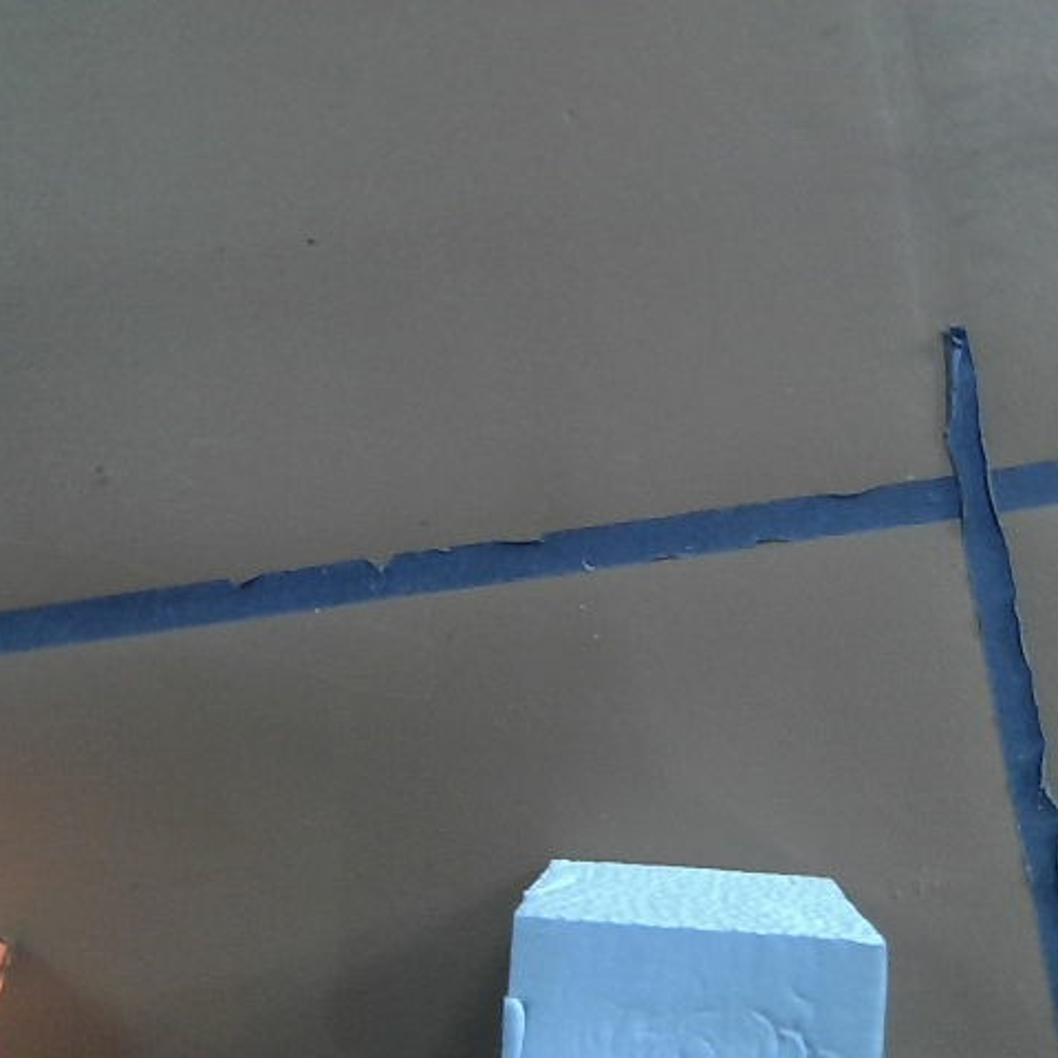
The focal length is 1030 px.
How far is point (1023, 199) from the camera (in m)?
0.239
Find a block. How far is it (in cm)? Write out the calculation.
Position in the image: (638, 959)
Edges: (512, 958), (887, 958)
Size in the image = 887 - 512 = 375 px
Physical size ≈ 5.8 cm
Distance = focal length * physical size / size in the image = 1030 * 5.8 / 375 = 15.9 cm
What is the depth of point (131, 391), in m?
0.237
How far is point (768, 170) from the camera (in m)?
0.241
